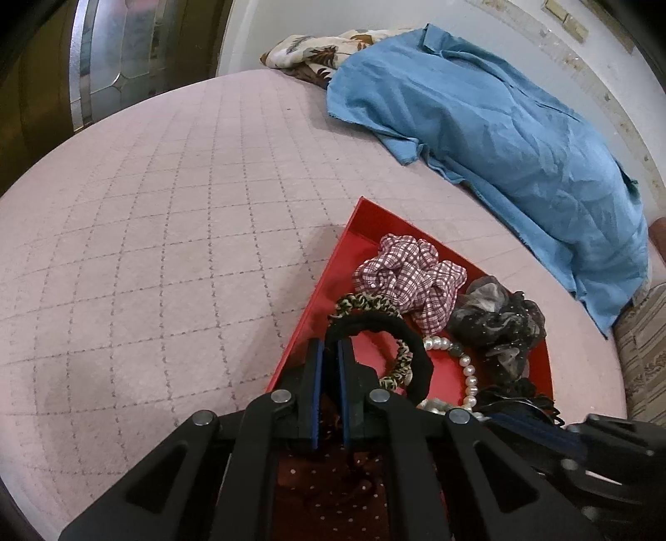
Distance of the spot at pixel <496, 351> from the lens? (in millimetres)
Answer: Depth: 152mm.
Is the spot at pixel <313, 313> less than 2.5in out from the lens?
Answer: No
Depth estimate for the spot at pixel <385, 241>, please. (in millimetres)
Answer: About 180mm from the camera.
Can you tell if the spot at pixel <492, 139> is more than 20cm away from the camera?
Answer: Yes
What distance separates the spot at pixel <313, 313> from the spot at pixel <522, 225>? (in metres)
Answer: Looks like 0.48m.
